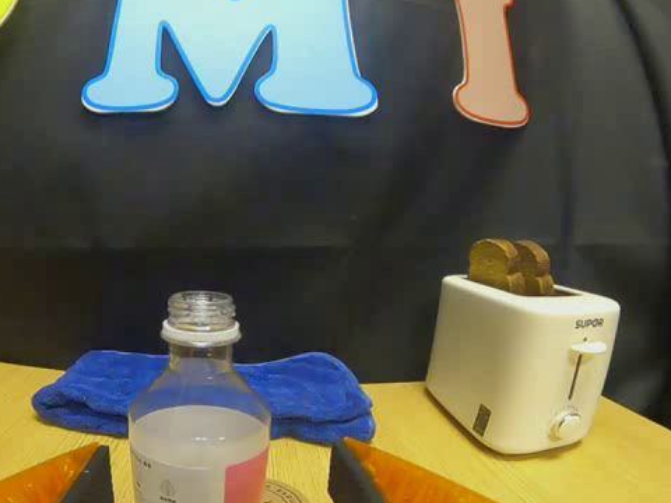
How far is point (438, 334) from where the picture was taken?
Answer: 49.7 centimetres
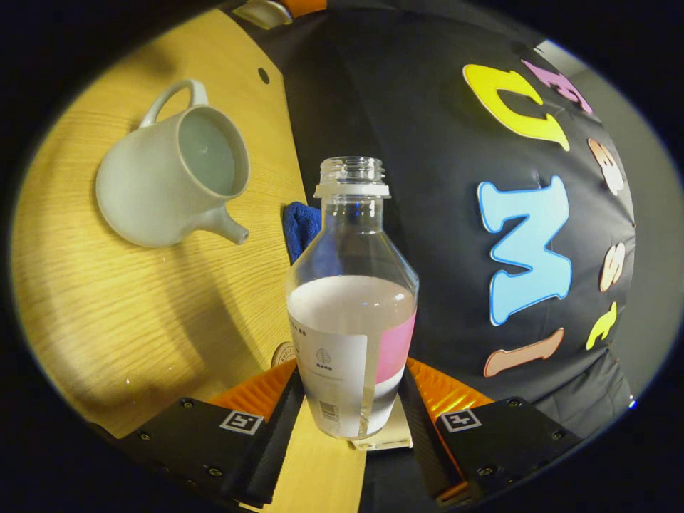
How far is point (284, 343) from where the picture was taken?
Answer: 26.4 centimetres
